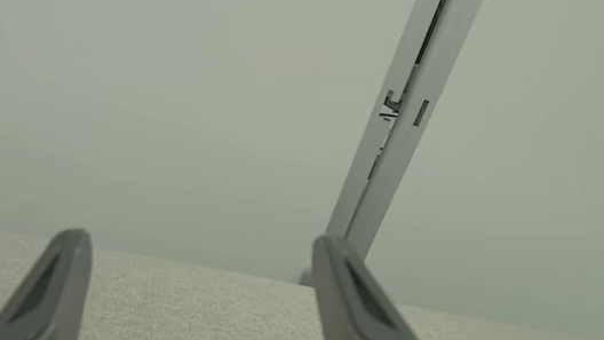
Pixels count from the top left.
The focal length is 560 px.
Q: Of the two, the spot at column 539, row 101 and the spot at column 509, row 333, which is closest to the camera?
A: spot at column 509, row 333
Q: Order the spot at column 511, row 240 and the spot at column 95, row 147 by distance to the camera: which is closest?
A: spot at column 95, row 147
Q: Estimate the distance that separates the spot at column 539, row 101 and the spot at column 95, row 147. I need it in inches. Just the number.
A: 22.2
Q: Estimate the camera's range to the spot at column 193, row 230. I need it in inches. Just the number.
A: 28.9
